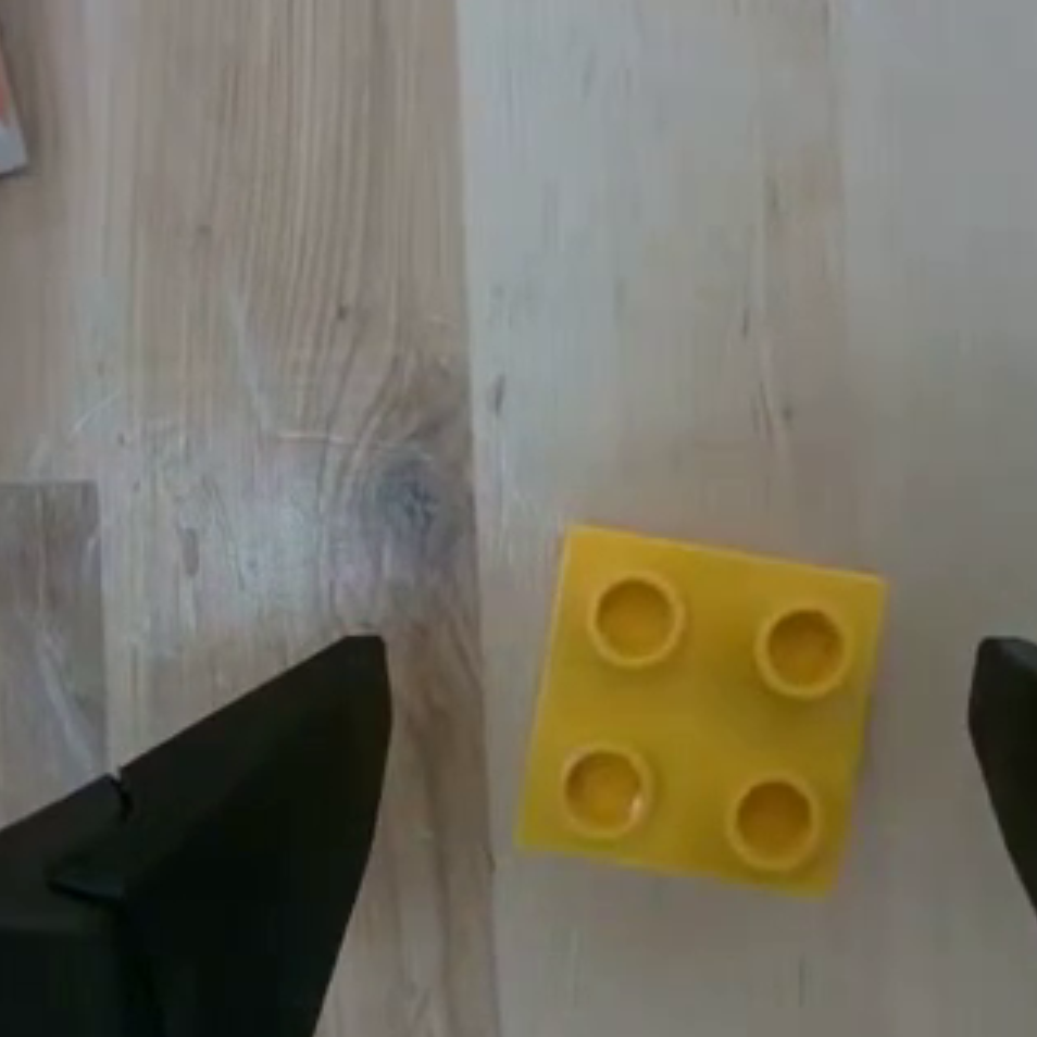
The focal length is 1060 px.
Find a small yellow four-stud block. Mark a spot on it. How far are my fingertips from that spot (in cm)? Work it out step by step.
Where the fingertips would meet: pixel (694, 693), depth: about 11.0 cm
Small yellow four-stud block: pixel (709, 712), depth: about 10.1 cm
Forward = object depth - fingertip depth = 10.1 - 11.0 = -0.9 cm
Right of the fingertips: about 0.1 cm
Down from the fingertips: about 0.0 cm
Total distance = sqrt(forward^2 + right^2 + down^2) = sqrt((-0.9)^2 + 0.1^2 + 0.0^2) = 0.9 cm
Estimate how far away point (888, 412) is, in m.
0.12
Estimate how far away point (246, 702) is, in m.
0.09
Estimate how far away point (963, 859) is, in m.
0.12
